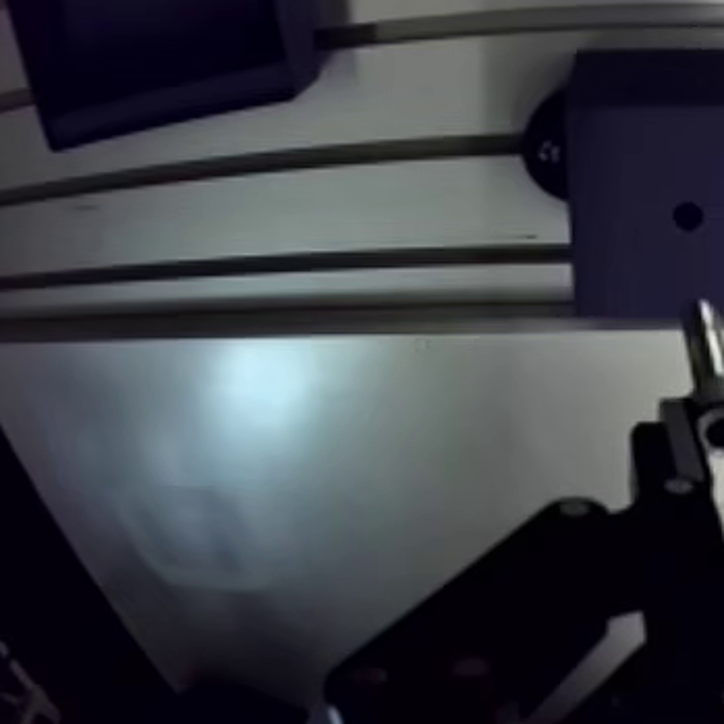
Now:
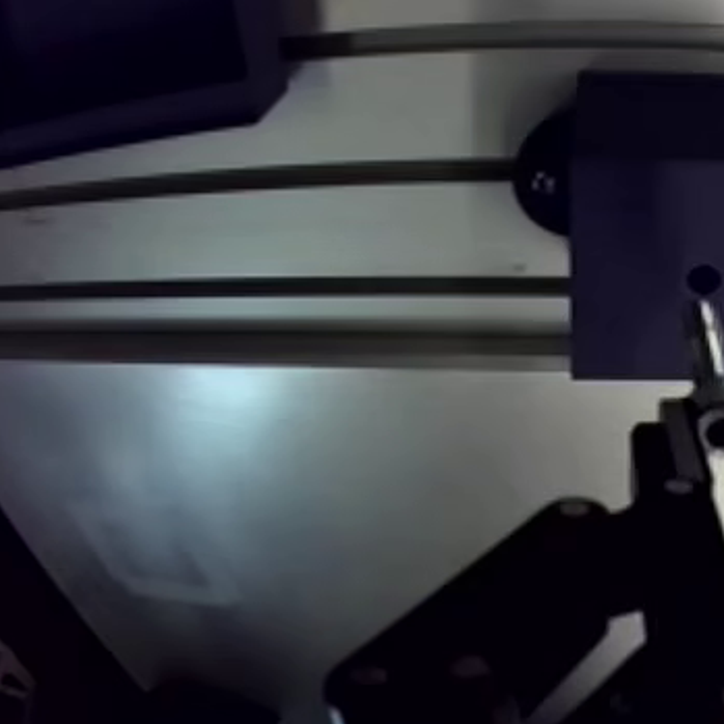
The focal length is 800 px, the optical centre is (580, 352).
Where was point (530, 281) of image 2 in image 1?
[537, 248]
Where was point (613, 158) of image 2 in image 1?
[601, 107]
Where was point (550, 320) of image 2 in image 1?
[556, 286]
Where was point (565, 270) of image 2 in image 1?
[567, 237]
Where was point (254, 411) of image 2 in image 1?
[285, 383]
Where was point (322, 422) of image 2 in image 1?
[350, 393]
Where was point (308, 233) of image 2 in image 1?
[337, 209]
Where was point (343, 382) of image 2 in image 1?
[370, 351]
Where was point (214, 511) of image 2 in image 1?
[247, 490]
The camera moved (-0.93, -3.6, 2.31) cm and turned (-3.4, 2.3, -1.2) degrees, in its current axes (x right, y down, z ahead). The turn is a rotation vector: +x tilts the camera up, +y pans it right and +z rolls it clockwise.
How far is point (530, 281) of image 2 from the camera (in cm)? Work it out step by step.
Same point in image 1: (537, 248)
Lens distortion: small
Without the rotation = (537, 248) rotated by (3.4, -2.3, 1.2) degrees = (507, 198)
Disparity in y = 198 - 281 = -83 px
Pixels from centre = 198 - 352 = -154 px
Depth = (focal length * move down - pixels from centre * move ahead) / disparity = (800 * (-3.6) - (-154) * 2.31) / (-83) = (-2880 - (-355.74)) / (-83) = -2524.26 / (-83) = 30.4 cm
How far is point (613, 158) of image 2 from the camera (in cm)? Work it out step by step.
Same point in image 1: (601, 107)
Lens distortion: too large to triangulate
Depth by eye: about 20.1 cm
